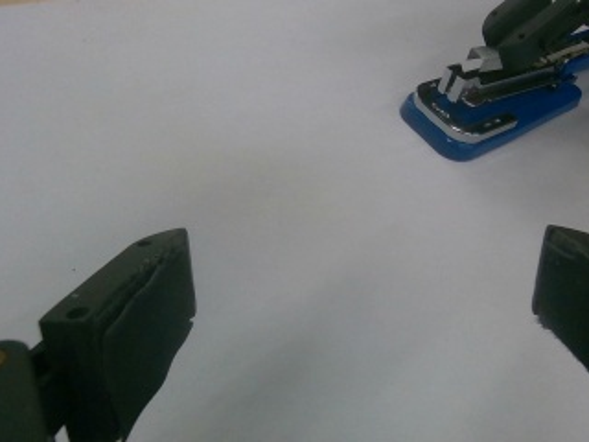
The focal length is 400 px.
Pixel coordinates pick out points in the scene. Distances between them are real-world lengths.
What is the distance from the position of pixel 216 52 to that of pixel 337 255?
0.176 meters

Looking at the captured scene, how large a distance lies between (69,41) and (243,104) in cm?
12.8

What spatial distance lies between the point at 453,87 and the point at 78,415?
0.219 metres

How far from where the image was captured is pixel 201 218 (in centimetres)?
19.0

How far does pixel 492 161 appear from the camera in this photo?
0.229m

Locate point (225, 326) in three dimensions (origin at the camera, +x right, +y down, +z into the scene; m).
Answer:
(-0.027, 0.041, 0.159)

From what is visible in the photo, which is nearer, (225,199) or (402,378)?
(402,378)

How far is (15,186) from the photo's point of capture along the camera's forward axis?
194 mm

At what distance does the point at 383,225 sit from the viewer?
0.638ft

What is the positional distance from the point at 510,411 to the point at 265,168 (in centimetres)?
15.4

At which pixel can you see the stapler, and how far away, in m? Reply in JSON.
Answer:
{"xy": [488, 129], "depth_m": 0.222}

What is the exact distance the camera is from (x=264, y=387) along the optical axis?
0.145 meters

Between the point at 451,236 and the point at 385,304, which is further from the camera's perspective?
the point at 451,236

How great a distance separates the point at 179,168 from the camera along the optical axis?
0.683ft

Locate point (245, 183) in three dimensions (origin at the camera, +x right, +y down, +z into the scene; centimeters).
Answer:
(-2.4, -1.9, 20.5)

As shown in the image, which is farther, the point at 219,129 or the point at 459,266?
the point at 219,129

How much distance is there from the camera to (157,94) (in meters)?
0.243

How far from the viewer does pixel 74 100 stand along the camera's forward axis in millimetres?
235
